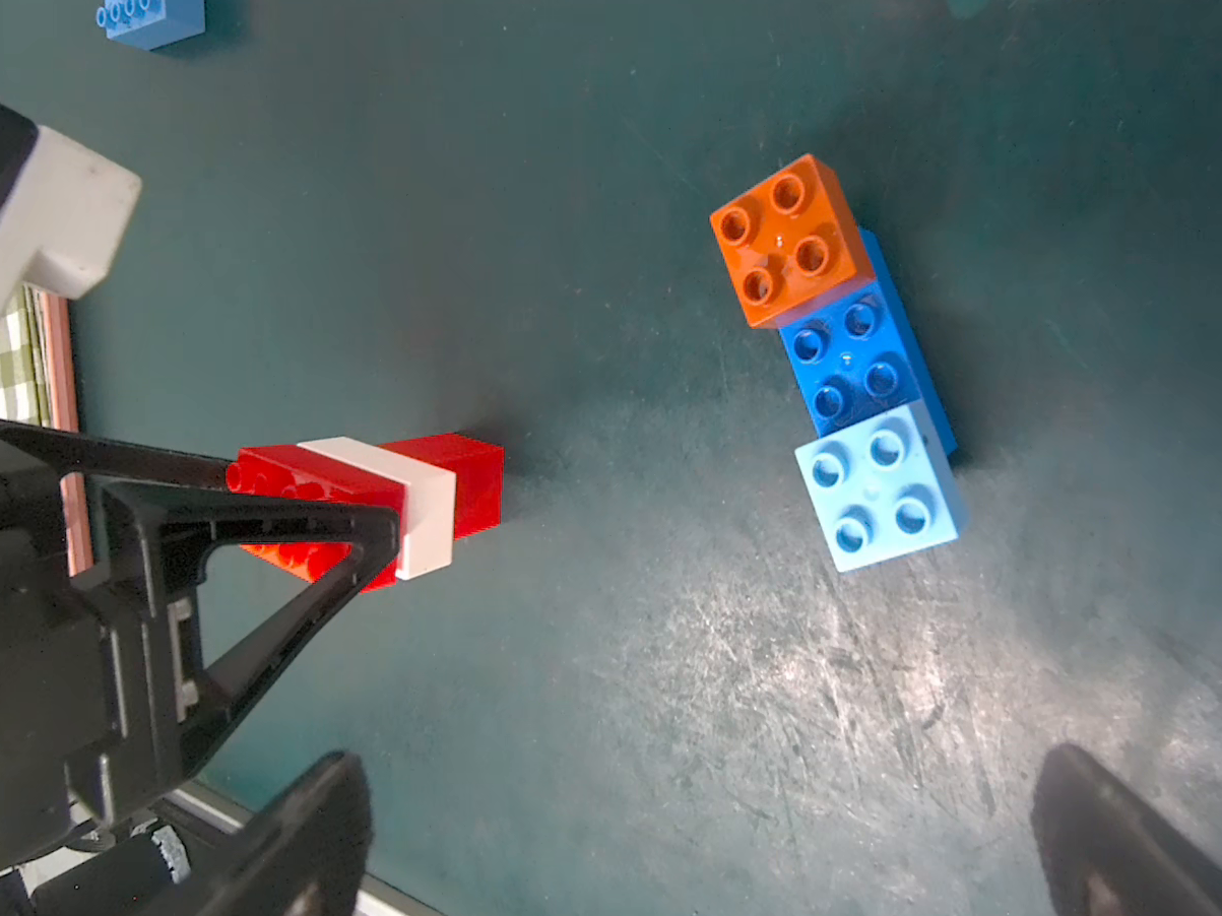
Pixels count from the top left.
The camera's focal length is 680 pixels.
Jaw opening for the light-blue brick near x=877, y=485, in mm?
Probably around 34 millimeters.
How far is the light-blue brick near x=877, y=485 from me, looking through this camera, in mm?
That's 170 millimeters.
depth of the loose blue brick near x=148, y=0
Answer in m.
It's 0.358 meters away.
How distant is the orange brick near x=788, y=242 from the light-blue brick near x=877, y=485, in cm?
It comes to 6.2 centimeters.
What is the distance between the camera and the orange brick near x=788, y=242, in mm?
It's 178 millimeters away.
